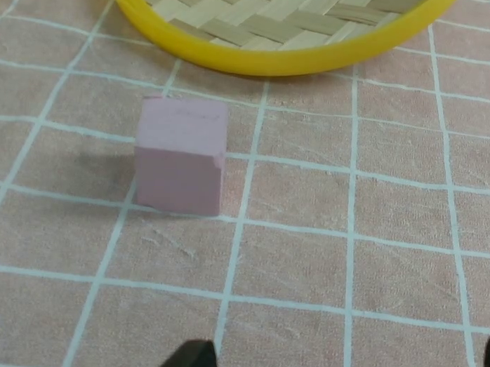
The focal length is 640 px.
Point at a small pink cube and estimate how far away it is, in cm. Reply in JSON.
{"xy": [180, 135], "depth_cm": 25.3}
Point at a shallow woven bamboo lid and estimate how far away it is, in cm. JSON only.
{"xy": [252, 2], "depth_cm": 37.2}
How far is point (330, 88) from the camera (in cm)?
34.8
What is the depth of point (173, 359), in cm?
10.6
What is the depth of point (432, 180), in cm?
31.0
